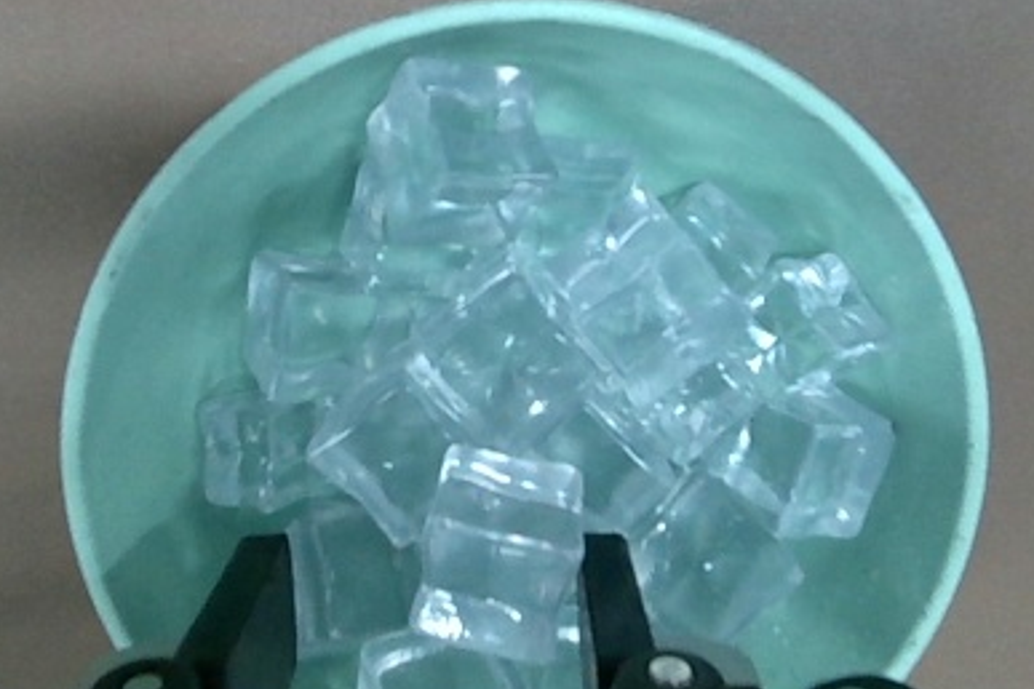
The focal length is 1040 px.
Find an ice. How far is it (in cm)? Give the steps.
Position in the image: (503, 535)
Opposite edges: (475, 647), (525, 461)
Size in the image = sqrt((525 - 475)**2 + (647 - 461)**2) = 193 px
True size ~ 3.2 cm
Distance = focal length * true size / size in the image = 1040 * 3.2 / 193 = 17.2 cm
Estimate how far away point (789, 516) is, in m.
0.165
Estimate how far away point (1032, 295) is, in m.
0.201
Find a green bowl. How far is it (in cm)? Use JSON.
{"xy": [704, 108], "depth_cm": 15.3}
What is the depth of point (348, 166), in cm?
16.6
